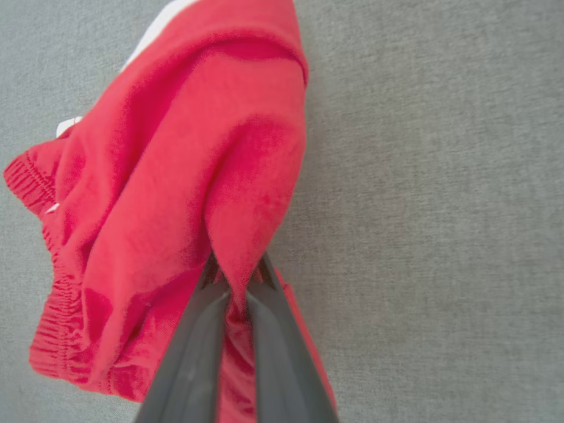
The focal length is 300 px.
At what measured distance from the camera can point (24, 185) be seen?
5.07 inches

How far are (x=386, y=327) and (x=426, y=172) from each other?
0.220 feet

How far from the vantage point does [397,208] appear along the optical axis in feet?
0.427

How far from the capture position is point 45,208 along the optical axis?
0.418ft

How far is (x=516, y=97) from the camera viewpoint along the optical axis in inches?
4.75

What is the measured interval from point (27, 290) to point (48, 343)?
9.3cm

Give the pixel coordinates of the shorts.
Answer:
[163,195]

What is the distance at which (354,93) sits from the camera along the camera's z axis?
134mm

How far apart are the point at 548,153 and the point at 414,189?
47mm

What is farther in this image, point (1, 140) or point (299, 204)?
point (1, 140)

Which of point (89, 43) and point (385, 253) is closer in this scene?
point (385, 253)

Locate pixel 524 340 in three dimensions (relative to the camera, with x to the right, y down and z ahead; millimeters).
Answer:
(93, 49, 121)

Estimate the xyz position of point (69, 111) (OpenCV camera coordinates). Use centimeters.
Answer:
(-13.5, -6.4, 17.5)

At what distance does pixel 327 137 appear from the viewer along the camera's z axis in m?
0.136

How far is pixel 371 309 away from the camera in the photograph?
133 millimetres

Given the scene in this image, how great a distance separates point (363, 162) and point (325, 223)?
0.031 m

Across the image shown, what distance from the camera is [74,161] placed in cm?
11.2
